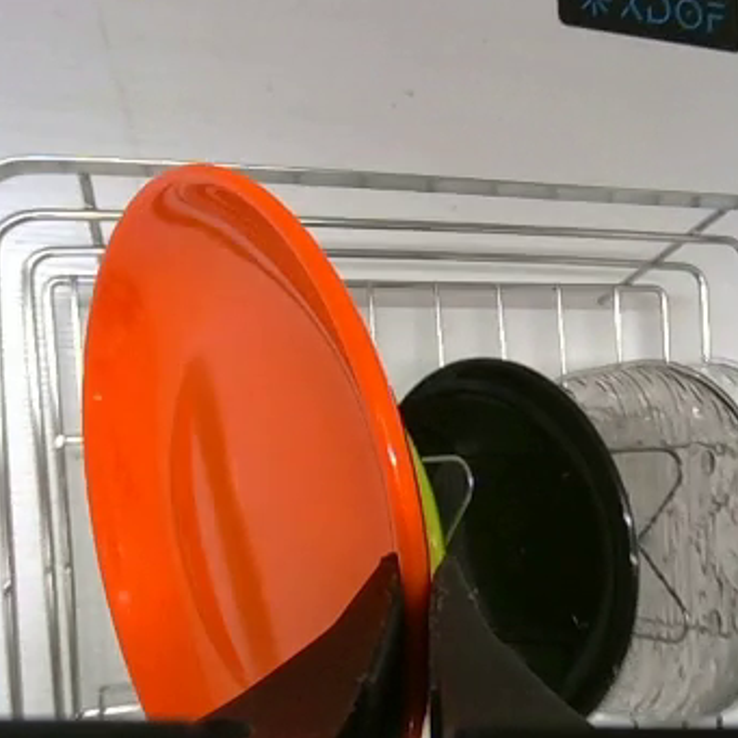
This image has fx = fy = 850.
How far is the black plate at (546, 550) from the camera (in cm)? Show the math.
True span ≈ 13.0 cm
Opposite edges: (482, 361), (596, 703)
Apparent span = sqrt((596 - 482)^2 + (703 - 361)^2) = 360 px
Depth = focal length * true span / apparent span = 850 * 13.0 / 360 = 30.7 cm
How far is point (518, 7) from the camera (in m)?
0.414
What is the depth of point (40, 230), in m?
0.347
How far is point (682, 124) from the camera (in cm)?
44.5
